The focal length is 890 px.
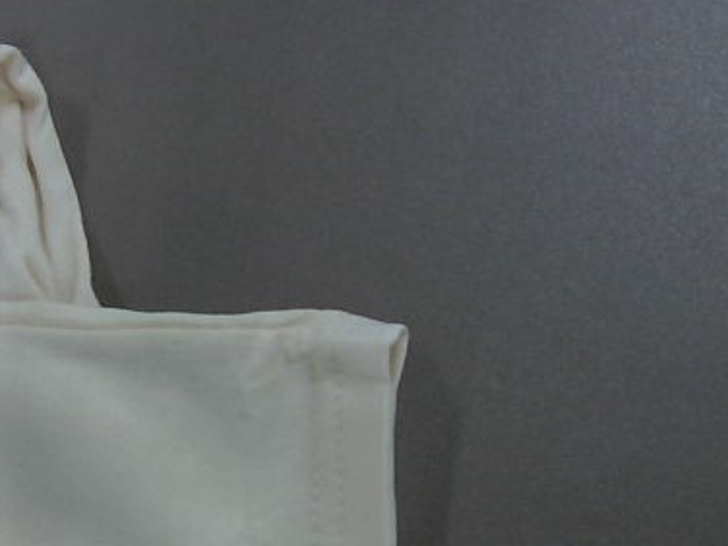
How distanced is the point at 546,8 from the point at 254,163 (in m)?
0.08

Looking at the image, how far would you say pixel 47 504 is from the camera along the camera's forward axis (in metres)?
0.20

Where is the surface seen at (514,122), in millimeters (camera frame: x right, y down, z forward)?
(37, -37, 223)

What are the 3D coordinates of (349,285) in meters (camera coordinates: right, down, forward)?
(-0.004, 0.003, 0.216)

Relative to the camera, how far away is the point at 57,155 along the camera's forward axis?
0.22 meters

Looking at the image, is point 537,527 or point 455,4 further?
point 455,4

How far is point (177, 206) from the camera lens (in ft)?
0.73

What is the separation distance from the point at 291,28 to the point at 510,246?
7.9 cm

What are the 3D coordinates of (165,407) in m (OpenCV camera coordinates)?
(-0.045, 0.031, 0.200)

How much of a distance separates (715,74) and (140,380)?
0.511 feet

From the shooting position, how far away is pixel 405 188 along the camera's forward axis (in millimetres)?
221

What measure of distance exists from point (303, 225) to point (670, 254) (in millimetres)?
87

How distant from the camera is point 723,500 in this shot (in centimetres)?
20.1

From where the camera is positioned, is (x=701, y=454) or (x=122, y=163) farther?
(x=122, y=163)

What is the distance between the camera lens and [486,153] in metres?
0.22

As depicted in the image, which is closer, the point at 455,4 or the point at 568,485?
the point at 568,485

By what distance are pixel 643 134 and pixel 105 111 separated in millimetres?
134

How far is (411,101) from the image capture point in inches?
8.88

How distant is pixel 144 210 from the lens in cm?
22.2

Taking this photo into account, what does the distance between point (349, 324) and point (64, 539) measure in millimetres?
81

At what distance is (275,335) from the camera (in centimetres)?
20.5
